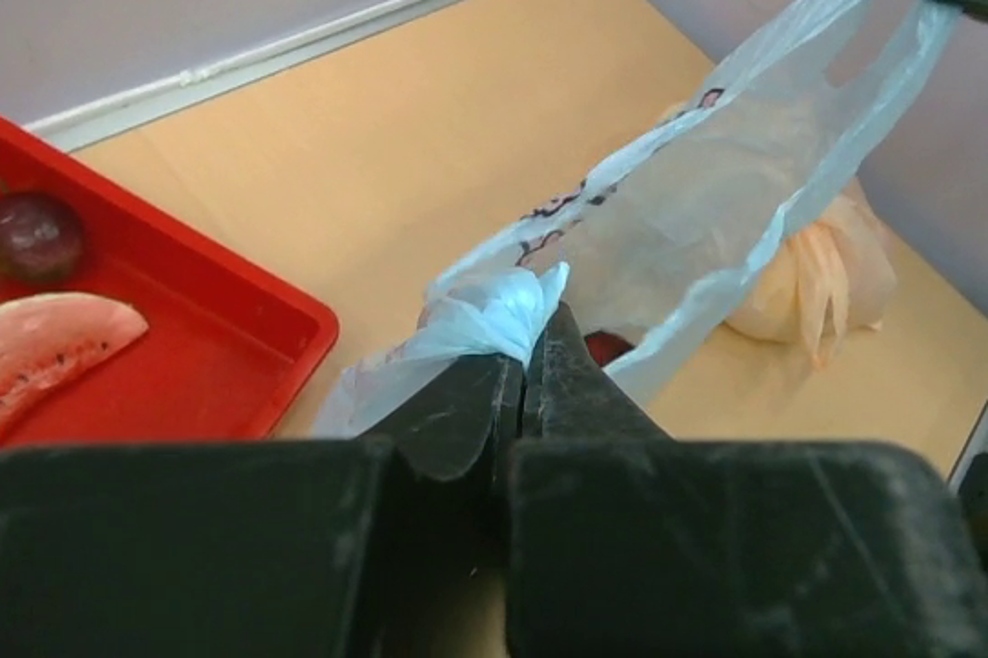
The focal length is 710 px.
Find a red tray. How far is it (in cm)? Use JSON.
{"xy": [237, 338], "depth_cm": 51.5}
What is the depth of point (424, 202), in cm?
63.9
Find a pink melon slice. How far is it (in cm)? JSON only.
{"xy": [39, 340], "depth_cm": 44.8}
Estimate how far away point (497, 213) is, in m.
0.659
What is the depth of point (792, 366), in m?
0.681
